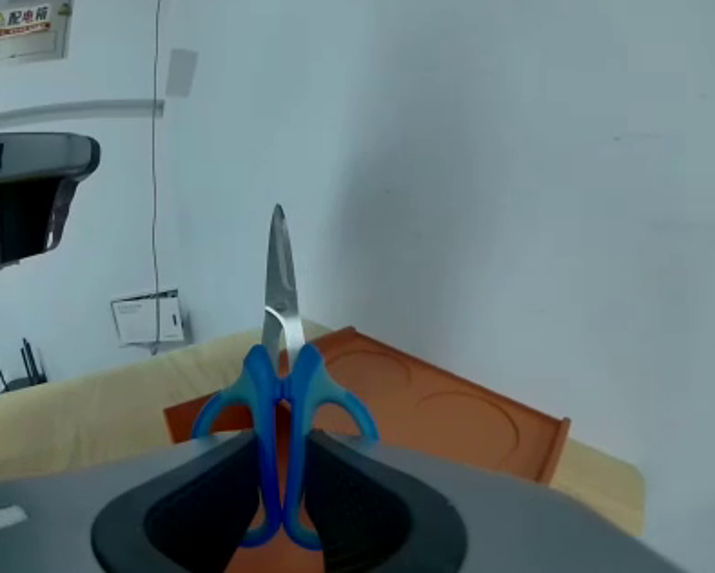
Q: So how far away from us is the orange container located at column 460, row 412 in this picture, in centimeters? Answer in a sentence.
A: The distance between the camera and the orange container located at column 460, row 412 comes out to 20.8 cm.
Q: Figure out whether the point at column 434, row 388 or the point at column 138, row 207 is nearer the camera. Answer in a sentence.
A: From the camera's viewpoint, the closer of the point at column 138, row 207 and the point at column 434, row 388 is the point at column 434, row 388.
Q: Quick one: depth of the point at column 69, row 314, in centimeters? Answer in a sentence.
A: The camera is separated from the point at column 69, row 314 by 71.1 cm.
